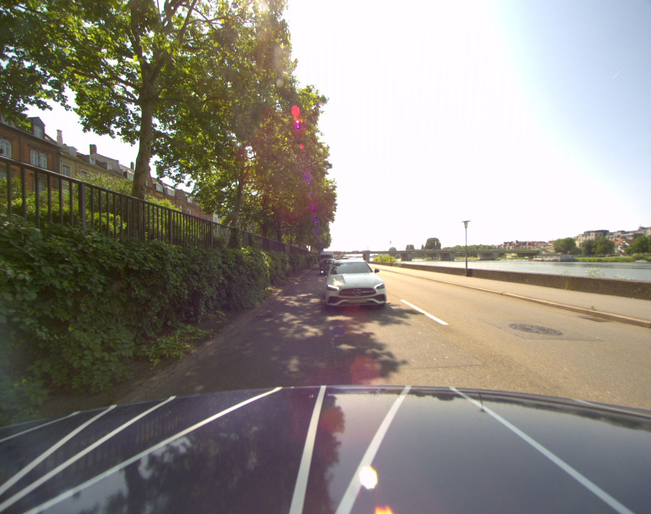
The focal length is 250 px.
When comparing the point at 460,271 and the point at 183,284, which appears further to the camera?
the point at 460,271

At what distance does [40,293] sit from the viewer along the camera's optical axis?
254cm

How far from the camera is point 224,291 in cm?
691

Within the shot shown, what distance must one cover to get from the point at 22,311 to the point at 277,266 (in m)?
11.3

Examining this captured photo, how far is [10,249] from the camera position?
95.3 inches

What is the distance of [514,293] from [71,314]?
13.6 meters

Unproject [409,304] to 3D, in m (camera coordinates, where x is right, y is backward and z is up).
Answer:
(2.83, -8.48, -1.61)

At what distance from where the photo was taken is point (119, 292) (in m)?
3.65

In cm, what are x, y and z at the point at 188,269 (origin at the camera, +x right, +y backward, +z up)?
(-292, -534, -26)

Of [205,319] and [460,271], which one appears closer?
[205,319]

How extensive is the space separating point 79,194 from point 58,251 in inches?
35.6

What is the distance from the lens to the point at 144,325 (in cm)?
415

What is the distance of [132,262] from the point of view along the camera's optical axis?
13.0 feet

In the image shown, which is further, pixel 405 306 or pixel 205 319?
pixel 405 306

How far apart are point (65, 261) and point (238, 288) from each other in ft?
15.5

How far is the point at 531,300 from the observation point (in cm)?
904

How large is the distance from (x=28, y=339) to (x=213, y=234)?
537cm

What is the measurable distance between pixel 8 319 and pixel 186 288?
2.74m

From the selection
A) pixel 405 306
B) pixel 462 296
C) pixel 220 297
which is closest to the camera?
pixel 220 297

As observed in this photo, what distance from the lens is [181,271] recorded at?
5.00 meters

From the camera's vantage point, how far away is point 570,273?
11.7 m

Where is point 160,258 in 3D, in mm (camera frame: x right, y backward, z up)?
(-2860, -4314, -33)

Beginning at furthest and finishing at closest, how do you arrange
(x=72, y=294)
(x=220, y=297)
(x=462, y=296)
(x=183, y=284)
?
(x=462, y=296) > (x=220, y=297) > (x=183, y=284) > (x=72, y=294)
